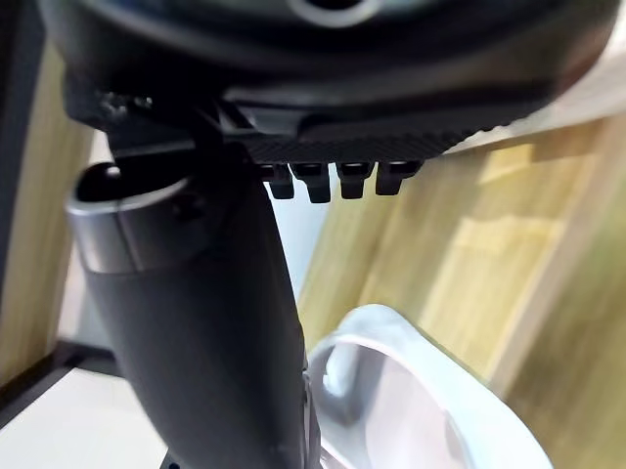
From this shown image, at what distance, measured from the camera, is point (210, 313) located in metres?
0.056

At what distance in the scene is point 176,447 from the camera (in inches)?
2.89

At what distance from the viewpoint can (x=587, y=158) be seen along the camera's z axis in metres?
0.125

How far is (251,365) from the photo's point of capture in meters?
0.065

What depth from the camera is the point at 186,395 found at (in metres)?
0.063

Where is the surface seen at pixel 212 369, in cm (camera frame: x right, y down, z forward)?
(-2.2, 2.7, 6.1)

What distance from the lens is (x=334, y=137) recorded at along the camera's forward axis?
2.46 inches

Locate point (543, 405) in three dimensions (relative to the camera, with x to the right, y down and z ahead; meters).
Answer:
(0.097, 0.073, 0.126)

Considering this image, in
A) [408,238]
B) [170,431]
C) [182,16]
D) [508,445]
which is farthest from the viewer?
[408,238]

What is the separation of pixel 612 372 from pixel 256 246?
14.0cm

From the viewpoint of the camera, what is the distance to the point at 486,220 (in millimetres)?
175

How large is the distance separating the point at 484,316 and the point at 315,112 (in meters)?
0.149

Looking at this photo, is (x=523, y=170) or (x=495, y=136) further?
(x=495, y=136)

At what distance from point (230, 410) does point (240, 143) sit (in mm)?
59

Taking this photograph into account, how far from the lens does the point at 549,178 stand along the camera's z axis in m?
0.142

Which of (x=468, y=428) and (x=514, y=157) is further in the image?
(x=514, y=157)

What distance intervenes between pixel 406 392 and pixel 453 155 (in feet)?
0.559

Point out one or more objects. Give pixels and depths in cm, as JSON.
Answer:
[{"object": "slipper", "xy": [411, 392], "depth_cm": 17.2}]
